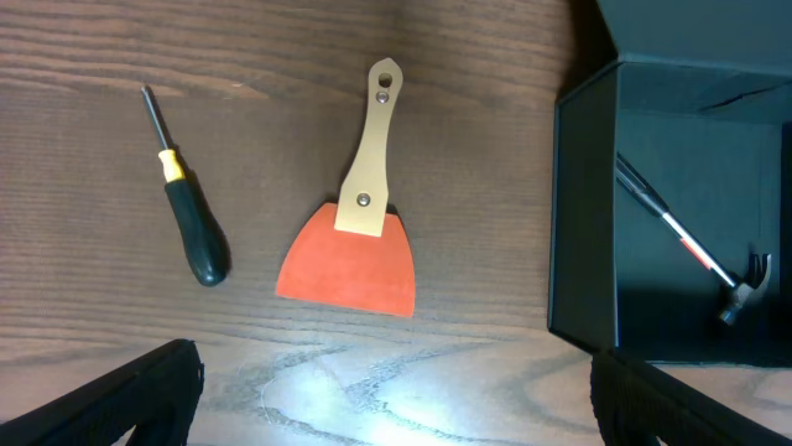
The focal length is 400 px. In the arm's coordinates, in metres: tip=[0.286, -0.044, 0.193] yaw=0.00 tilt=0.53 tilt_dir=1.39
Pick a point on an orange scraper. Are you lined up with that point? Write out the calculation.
Orange scraper: pixel (348, 264)
Where the gripper would land: (368, 289)
Gap right in the image ≈ -0.015 m
Gap up in the image ≈ 0.018 m
Image right, in the arm's axes = (cos(yaw), sin(yaw)) = (cos(0.00), sin(0.00)) = (1.000, 0.000)
Image up, in the arm's axes = (-sin(yaw), cos(yaw)) = (0.000, 1.000)
Move = gap right * image right + gap up * image up = -0.015 * (1.000, 0.000) + 0.018 * (0.000, 1.000) = (-0.015, 0.018) m
Target = tip + move = (0.286, -0.044) + (-0.015, 0.018) = (0.271, -0.026) m
Distance to move = sqrt((-0.015)^2 + 0.018^2) = 0.023 m
Lined up (within 0.02 m)? 0.023 >= 0.02, so no
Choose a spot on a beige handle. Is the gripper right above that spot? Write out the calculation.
Beige handle: pixel (364, 187)
Where the gripper would land: (368, 289)
Gap right in the image ≈ -0.004 m
Gap up in the image ≈ 0.072 m
Image right, in the arm's axes = (cos(yaw), sin(yaw)) = (cos(0.00), sin(0.00)) = (1.000, 0.000)
Image up, in the arm's axes = (-sin(yaw), cos(yaw)) = (0.000, 1.000)
Move = gap right * image right + gap up * image up = -0.004 * (1.000, 0.000) + 0.072 * (0.000, 1.000) = (-0.004, 0.072) m
Target = tip + move = (0.286, -0.044) + (-0.004, 0.072) = (0.282, 0.028) m
Distance to move = sqrt((-0.004)^2 + 0.072^2) = 0.072 m
Lined up (within 0.02 m)? 0.072 >= 0.02, so no
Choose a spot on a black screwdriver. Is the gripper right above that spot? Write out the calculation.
Black screwdriver: pixel (202, 239)
Where the gripper would land: (368, 289)
Gap right in the image ≈ -0.113 m
Gap up in the image ≈ 0.034 m
Image right, in the arm's axes = (cos(yaw), sin(yaw)) = (cos(0.00), sin(0.00)) = (1.000, 0.000)
Image up, in the arm's axes = (-sin(yaw), cos(yaw)) = (0.000, 1.000)
Move = gap right * image right + gap up * image up = -0.113 * (1.000, 0.000) + 0.034 * (0.000, 1.000) = (-0.113, 0.034) m
Target = tip + move = (0.286, -0.044) + (-0.113, 0.034) = (0.173, -0.010) m
Distance to move = sqrt((-0.113)^2 + 0.034^2) = 0.118 m
Lined up (within 0.02 m)? 0.118 >= 0.02, so no
